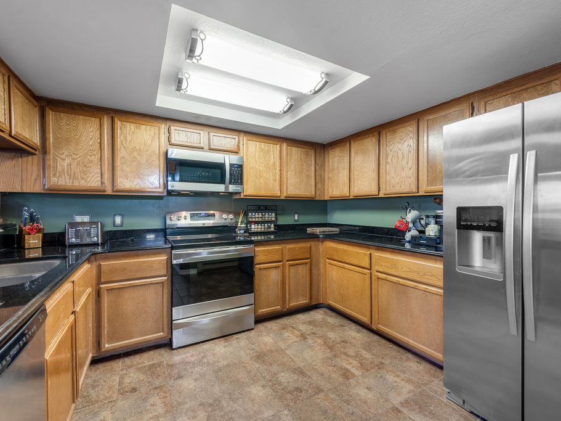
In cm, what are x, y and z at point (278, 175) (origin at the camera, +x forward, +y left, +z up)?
(319, 3, 43)

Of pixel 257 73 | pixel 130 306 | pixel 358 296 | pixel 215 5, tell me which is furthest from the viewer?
pixel 358 296

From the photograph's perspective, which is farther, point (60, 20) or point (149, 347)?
point (149, 347)

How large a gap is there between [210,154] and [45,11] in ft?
5.21

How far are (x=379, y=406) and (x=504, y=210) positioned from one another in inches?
54.2

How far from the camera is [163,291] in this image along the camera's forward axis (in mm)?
2245

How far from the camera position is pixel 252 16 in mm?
1229

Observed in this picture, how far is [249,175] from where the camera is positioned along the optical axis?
300 centimetres

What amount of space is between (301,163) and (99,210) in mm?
2333

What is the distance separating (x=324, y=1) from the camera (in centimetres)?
114

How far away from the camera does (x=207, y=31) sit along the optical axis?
4.90 ft

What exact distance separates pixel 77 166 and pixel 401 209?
3.24m

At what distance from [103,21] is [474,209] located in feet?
7.41

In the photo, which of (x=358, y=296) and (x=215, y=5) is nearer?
(x=215, y=5)

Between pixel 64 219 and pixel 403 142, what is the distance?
10.9ft

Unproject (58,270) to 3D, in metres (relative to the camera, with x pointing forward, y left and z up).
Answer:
(1.37, 1.20, -0.33)

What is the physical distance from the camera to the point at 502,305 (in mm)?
1371

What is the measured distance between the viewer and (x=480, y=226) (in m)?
1.48

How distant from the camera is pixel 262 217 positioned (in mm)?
3354

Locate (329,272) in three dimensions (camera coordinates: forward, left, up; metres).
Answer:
(3.00, -0.58, -0.73)

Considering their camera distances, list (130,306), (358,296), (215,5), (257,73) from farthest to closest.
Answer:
1. (358,296)
2. (130,306)
3. (257,73)
4. (215,5)

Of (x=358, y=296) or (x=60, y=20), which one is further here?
(x=358, y=296)

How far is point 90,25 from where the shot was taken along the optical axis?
1300 millimetres
